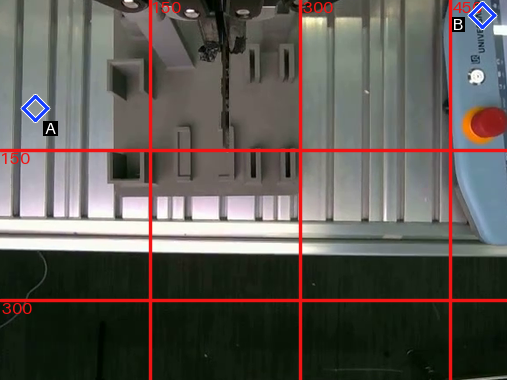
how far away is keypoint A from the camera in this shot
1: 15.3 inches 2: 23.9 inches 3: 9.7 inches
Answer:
1: 15.3 inches
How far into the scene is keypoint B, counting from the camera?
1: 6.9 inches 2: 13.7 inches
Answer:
2: 13.7 inches
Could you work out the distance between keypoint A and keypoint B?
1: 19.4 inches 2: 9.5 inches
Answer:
1: 19.4 inches
